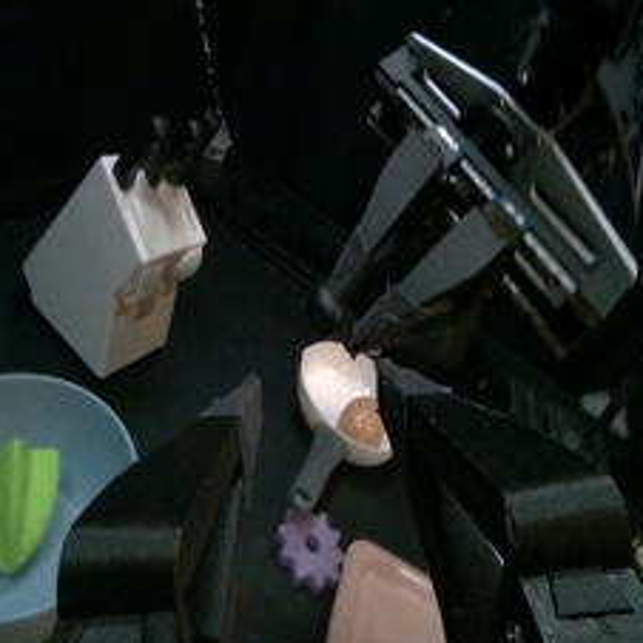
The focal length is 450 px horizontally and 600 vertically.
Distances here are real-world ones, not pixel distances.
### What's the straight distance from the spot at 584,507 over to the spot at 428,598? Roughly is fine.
29 centimeters

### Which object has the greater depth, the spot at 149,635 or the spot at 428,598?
The spot at 428,598

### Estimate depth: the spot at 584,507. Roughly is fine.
7 centimeters

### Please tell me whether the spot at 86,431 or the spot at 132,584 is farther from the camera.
The spot at 86,431

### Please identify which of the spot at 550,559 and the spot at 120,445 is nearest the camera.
The spot at 550,559

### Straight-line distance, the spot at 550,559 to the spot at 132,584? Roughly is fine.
7 centimeters

